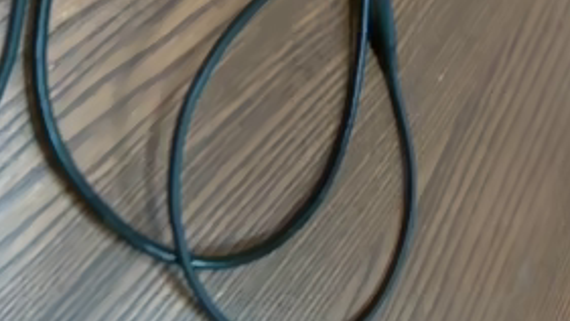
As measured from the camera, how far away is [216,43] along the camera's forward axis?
0.250 m

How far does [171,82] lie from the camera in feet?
0.779

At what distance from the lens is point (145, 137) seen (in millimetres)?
230

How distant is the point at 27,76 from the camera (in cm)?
20.7

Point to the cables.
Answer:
(199,246)

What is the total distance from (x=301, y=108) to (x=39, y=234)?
11.5cm

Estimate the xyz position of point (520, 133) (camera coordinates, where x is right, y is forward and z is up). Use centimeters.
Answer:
(13.3, 36.7, 1.6)

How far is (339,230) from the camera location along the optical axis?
28.2 cm

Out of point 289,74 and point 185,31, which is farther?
point 289,74

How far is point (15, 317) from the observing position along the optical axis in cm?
20.1

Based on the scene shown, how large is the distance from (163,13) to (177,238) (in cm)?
8.1

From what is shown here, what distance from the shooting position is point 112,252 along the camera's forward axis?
0.221 meters

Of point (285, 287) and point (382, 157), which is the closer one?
point (285, 287)

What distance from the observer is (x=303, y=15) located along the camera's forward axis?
277 mm

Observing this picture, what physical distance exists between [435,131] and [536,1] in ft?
0.428

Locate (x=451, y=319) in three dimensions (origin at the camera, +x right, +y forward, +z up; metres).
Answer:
(0.081, 0.321, -0.077)

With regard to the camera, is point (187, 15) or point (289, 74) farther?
point (289, 74)

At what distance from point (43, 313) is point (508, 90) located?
0.268 metres
